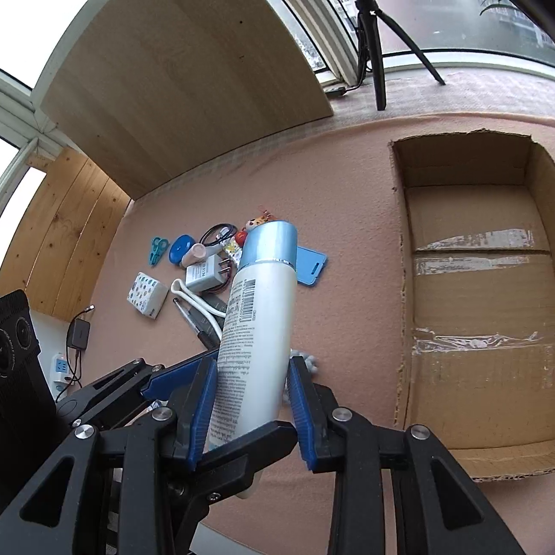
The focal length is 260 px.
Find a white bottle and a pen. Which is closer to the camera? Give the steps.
White bottle: pixel (253, 359), depth ≈ 11.0 cm
Pen: pixel (205, 340), depth ≈ 30.2 cm
Comparison: 11.0 < 30.2
Closer to the camera: white bottle
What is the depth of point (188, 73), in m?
0.312
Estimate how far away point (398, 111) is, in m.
0.265
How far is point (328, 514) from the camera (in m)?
0.164
